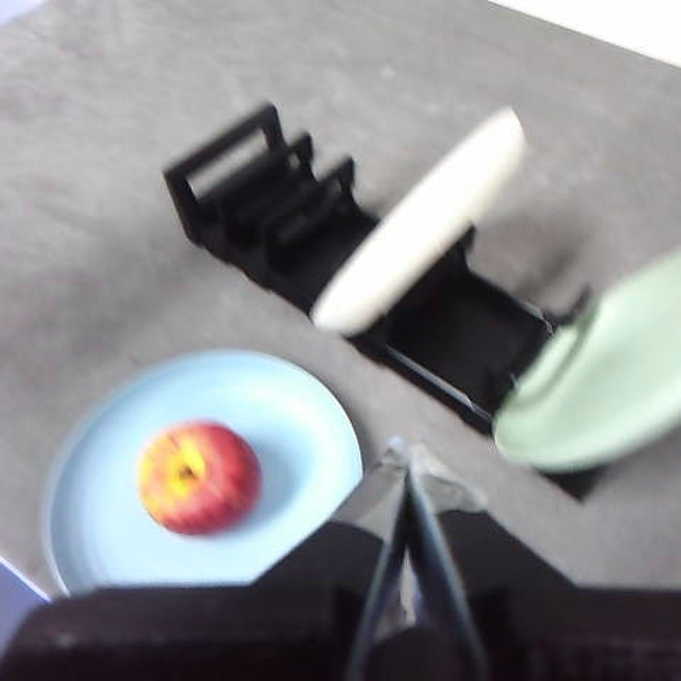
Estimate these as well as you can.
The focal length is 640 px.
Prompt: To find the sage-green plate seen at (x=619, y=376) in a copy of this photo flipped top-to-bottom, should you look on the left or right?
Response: right

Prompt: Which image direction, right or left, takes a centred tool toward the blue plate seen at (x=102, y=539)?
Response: left

